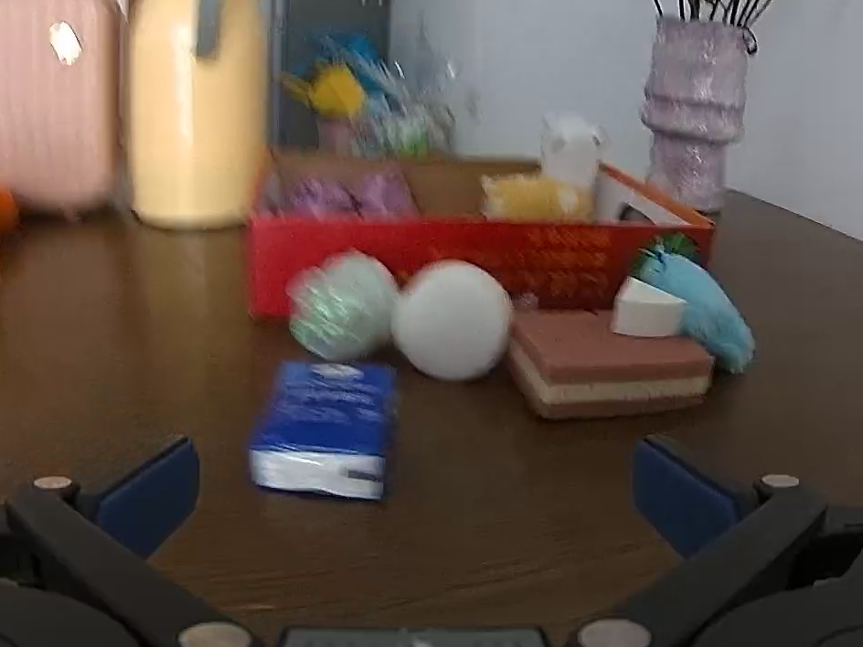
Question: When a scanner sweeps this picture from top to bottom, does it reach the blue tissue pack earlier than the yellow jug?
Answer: no

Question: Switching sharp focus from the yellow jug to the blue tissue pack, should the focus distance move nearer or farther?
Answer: nearer

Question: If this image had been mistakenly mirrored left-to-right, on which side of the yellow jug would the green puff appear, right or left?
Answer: left

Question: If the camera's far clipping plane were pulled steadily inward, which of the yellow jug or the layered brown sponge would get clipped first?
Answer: the yellow jug

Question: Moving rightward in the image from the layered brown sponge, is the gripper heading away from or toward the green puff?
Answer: away from

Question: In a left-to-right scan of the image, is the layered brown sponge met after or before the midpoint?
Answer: after

